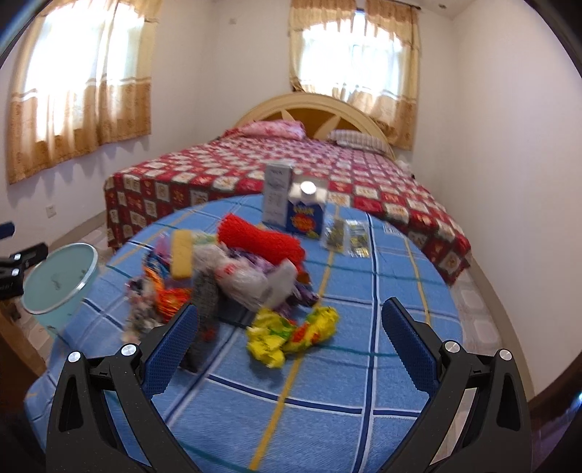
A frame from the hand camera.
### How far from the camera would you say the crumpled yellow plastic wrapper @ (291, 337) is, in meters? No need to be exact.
0.21 m.

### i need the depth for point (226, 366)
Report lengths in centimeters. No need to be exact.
19 cm.

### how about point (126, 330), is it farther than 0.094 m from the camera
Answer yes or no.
Yes.

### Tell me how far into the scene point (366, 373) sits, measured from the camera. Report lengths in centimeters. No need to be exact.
19 cm.

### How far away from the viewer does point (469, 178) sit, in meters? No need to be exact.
1.51 m.

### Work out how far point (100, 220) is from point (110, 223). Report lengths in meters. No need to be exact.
0.88 m.

